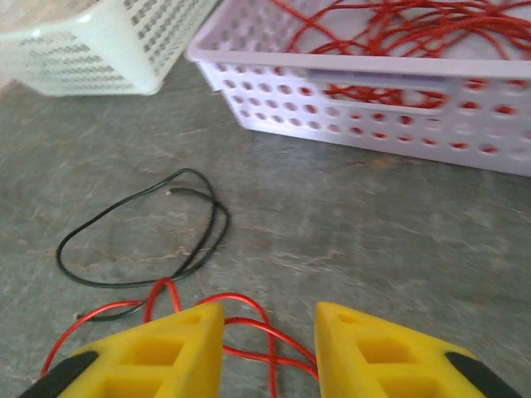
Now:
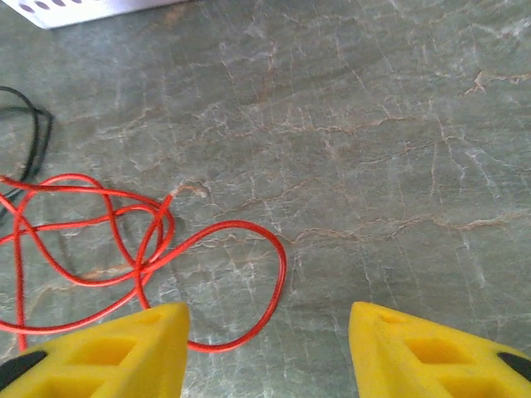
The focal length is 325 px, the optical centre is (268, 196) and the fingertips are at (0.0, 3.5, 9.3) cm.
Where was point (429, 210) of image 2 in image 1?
out of view
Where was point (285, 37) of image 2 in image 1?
[518, 239]
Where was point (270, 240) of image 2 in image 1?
out of view
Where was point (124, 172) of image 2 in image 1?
[294, 312]
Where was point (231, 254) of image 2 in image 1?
out of view
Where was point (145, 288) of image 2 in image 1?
out of view
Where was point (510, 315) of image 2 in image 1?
out of view
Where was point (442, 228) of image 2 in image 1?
out of view
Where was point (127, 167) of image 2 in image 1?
[298, 307]
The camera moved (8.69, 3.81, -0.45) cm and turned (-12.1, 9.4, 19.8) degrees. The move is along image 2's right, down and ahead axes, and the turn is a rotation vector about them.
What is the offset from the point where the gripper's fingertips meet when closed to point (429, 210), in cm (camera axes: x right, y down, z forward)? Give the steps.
Same point in image 1: out of view, so can't triangulate
Depth ~ 14.4 cm
Right of the camera = (x - centre x) * depth / focal length = (429 - 268) * 14.4 / 325 = 7.1 cm
Down from the camera = (y - centre y) * depth / focal length = (210 - 196) * 14.4 / 325 = 0.6 cm
Offset = (right, down, depth) - fingertips = (7.1, 0.6, 14.4) - (0.0, 3.5, 9.3) = (7.1, -2.9, 5.1) cm
Would closing now pinch that exact spot? no
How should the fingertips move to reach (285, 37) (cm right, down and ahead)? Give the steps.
Same point in image 1: (518, 239)
Lens distortion: small
Without the rotation = (518, 239) rotated by (12.1, -9.4, -19.8) degrees = (435, 99)
Parallax in x = 435 - 285 = 150 px
Pixels from centre = 435 - 268 = 167 px
Depth = (focal length * move right - pixels from centre * move ahead) / parallax = (325 * 8.69 - 167 * (-0.45)) / 150 = (2824.25 - (-75.15)) / 150 = 2899.4 / 150 = 19.3 cm
Right of the camera = (x - centre x) * depth / focal length = (285 - 268) * 19.3 / 325 = 1.0 cm
Down from the camera = (y - centre y) * depth / focal length = (37 - 196) * 19.3 / 325 = -9.4 cm
Offset = (right, down, depth) - fingertips = (1.0, -9.4, 19.3) - (0.0, 3.5, 9.3) = (1.0, -12.9, 10.0) cm
Would closing now pinch that exact spot? no
